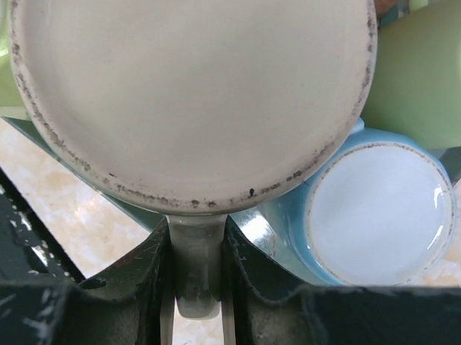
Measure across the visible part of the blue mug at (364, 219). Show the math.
True size ≈ 7.8 cm
Edge pixels: (308, 268), (436, 158)
Size in the image = √((436 - 308)² + (268 - 158)²) = 169 px
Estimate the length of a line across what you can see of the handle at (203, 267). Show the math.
True size ≈ 1.2 cm
Edge pixels: (173, 267), (221, 267)
Size in the image = 221 - 173 = 48 px
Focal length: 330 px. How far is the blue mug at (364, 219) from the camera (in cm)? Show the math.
Depth = focal length · true size / size in the image = 330 · 7.8 / 169 = 15.2 cm
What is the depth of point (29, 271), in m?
0.247
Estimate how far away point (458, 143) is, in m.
0.165
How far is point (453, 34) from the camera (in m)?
0.134
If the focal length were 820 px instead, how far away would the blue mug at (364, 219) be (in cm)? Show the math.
Depth = focal length · true size / size in the image = 820 · 7.8 / 169 = 37.8 cm
